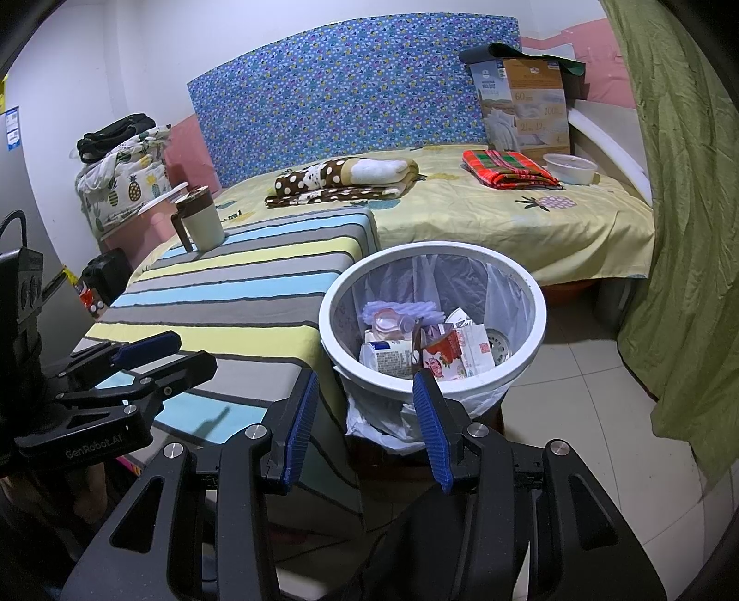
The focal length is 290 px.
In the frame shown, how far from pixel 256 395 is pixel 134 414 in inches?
6.05

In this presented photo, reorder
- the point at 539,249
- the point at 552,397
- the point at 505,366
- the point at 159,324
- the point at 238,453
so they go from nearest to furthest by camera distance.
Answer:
the point at 238,453 → the point at 505,366 → the point at 159,324 → the point at 539,249 → the point at 552,397

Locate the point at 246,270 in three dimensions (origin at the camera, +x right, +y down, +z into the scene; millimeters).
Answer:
(-187, -61, 438)

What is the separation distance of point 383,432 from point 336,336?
10.8cm

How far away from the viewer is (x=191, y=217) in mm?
507

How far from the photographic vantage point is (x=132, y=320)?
15.86 inches

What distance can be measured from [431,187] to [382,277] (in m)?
0.581

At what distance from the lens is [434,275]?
39.2cm

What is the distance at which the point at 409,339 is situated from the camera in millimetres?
311

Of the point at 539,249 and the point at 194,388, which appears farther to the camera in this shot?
the point at 539,249

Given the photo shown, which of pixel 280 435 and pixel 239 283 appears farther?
pixel 239 283

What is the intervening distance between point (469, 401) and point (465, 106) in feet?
5.088

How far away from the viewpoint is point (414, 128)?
1.281m

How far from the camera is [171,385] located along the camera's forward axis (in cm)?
12.4

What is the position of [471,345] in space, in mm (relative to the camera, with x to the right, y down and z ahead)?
(96, 33, 232)

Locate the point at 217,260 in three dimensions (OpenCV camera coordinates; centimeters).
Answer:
(-28.5, -9.4, 50.8)

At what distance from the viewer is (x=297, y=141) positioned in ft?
4.545

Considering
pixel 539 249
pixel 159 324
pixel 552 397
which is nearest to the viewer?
pixel 159 324

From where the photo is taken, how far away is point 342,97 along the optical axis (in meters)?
1.206

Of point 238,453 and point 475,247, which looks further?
point 475,247

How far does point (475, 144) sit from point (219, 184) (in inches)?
61.92

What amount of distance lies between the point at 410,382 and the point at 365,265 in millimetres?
193

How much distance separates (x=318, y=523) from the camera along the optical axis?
242mm
